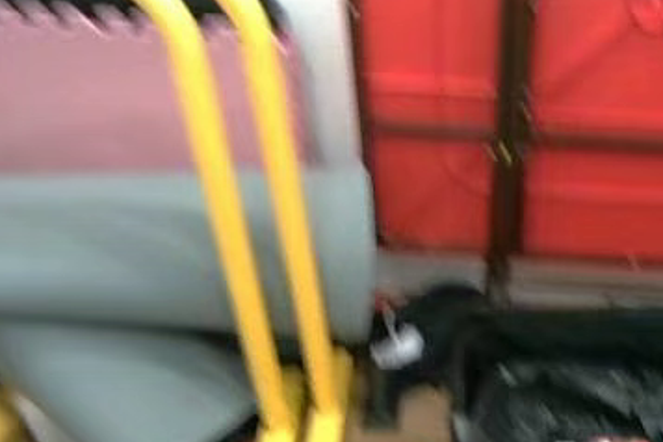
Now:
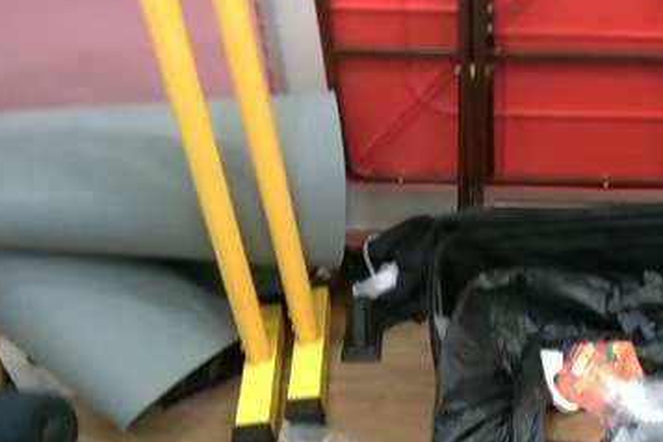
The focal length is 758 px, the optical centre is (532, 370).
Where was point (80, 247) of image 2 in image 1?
[106, 318]
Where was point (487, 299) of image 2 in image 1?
[510, 394]
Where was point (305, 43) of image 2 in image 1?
[341, 113]
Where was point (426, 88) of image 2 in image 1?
[458, 163]
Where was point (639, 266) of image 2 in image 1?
out of view
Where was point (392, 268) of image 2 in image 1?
[417, 338]
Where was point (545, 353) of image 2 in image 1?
out of view
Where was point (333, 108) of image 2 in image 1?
[364, 184]
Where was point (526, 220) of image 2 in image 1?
[553, 313]
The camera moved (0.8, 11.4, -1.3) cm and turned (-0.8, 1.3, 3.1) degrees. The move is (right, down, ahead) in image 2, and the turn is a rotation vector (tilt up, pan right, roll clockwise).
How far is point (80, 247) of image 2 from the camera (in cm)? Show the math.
Match in image 1: (106, 318)
Lens distortion: small
With the camera's turn undone = (106, 318) rotated by (0.8, -1.3, -3.1) degrees = (80, 331)
Shift in y = 331 - 247 = 84 px
Pixels from centre = 331 - 370 = -39 px
Depth = (focal length * move down - pixels from centre * move ahead) / shift = (758 * 11.4 - (-39) * (-1.3)) / 84 = (8641.2 - 50.7) / 84 = 8590.5 / 84 = 102.3 cm
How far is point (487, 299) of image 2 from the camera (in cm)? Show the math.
Match in image 1: (510, 394)
Lens distortion: small
With the camera's turn undone = (510, 394) rotated by (0.8, -1.3, -3.1) degrees = (494, 385)
Shift in y = 385 - 299 = 86 px
Pixels from centre = 385 - 370 = 15 px
Depth = (focal length * move down - pixels from centre * move ahead) / shift = (758 * 11.4 - 15 * (-1.3)) / 86 = (8641.2 - (-19.5)) / 86 = 8660.7 / 86 = 100.7 cm
